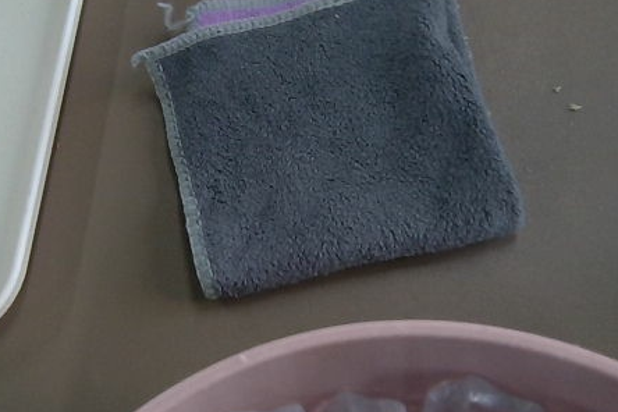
Measured from the camera, the grey cloth near x=334, y=144 is 25.3cm away.
Width-wise, the grey cloth near x=334, y=144 comes in at 12.1cm.
